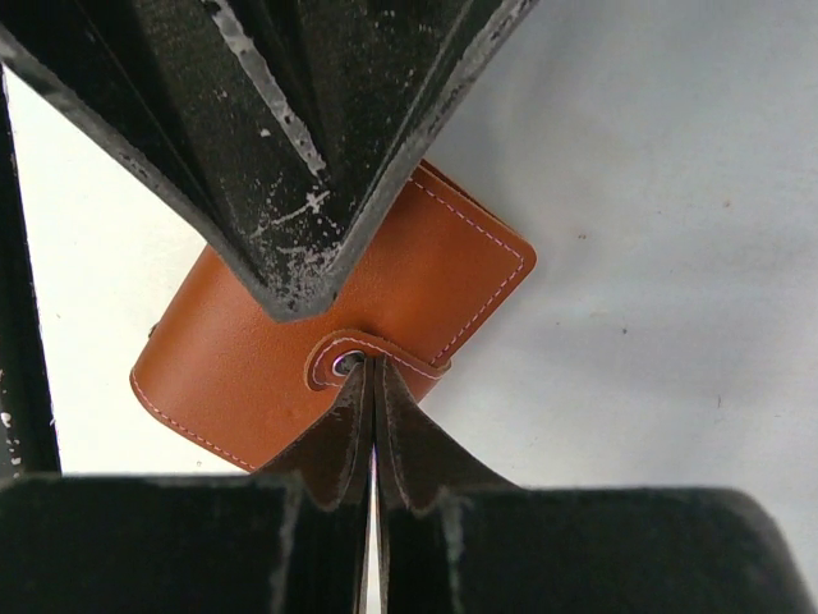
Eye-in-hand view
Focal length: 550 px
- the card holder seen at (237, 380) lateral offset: 3.8 centimetres to the left
